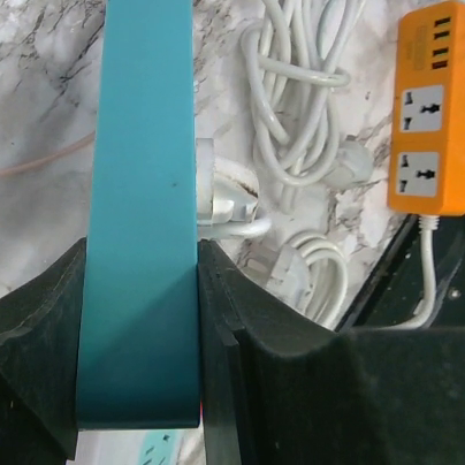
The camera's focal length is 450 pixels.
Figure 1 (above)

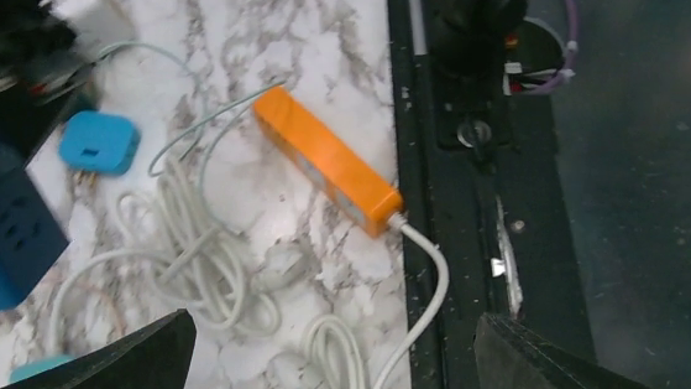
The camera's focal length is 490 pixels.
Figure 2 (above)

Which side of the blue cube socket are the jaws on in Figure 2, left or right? Right.
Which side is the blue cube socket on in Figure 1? Left.
